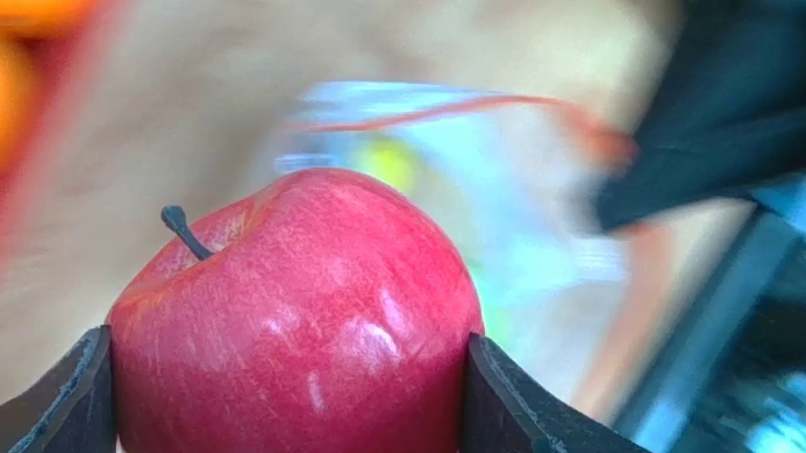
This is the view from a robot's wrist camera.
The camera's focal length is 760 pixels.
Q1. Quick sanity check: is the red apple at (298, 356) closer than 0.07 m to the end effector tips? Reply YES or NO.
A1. YES

